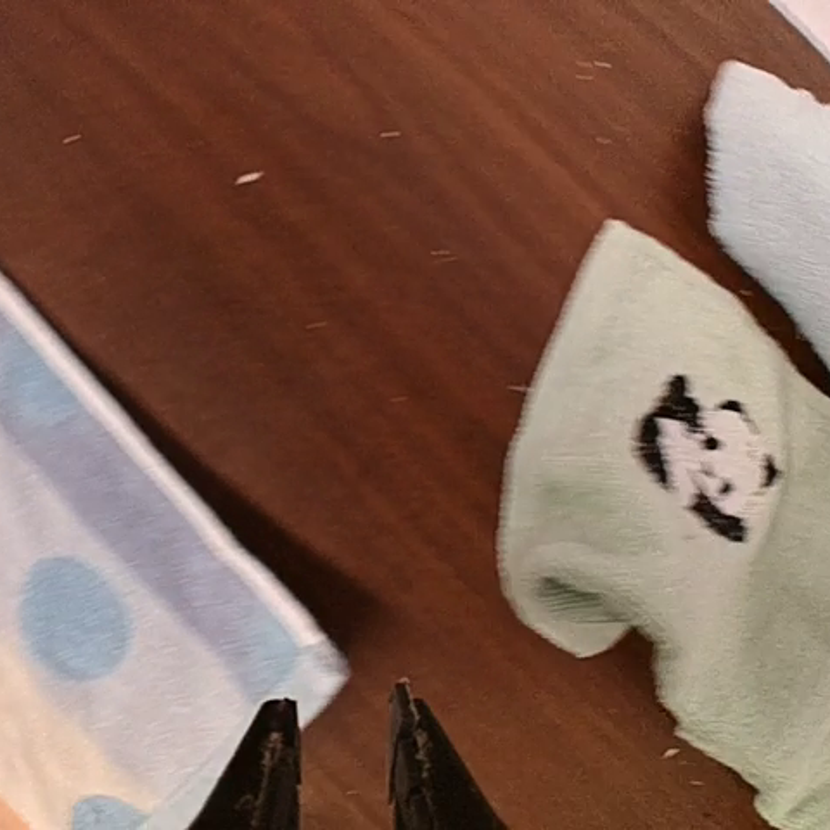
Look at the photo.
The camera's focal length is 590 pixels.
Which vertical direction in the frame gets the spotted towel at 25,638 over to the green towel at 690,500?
Up.
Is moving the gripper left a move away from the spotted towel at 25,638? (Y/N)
N.
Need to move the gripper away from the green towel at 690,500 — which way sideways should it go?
Left.
